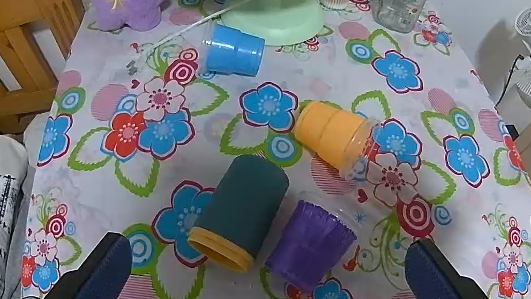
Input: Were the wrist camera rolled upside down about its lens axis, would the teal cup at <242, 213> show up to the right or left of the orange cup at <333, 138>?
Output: right
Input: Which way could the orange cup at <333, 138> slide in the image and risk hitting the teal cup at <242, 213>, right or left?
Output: left
